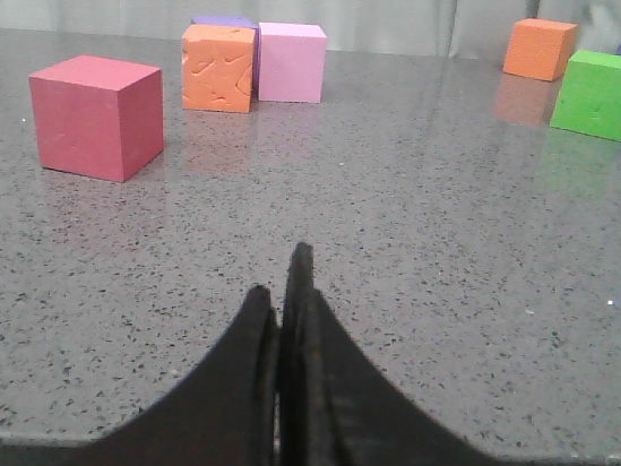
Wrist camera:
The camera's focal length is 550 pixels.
Depth of the spot at (277, 31) minus depth of the spot at (98, 182)?
6.3 in.
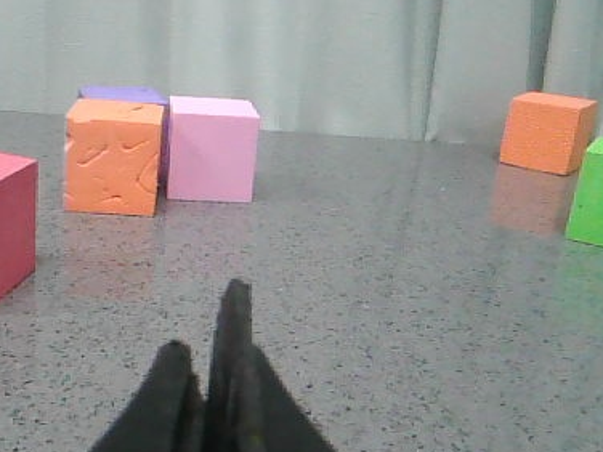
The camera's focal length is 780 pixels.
Depth of the spot at (392, 34) minus depth of the spot at (358, 361)?
16.4 in.
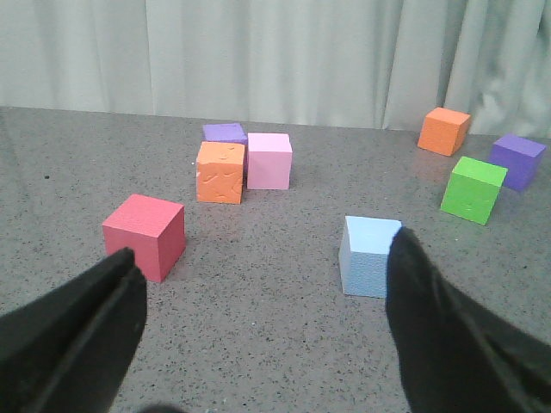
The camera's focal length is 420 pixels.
Depth of the spot at (341, 319) minus depth of the spot at (525, 388)?
13.7 in.
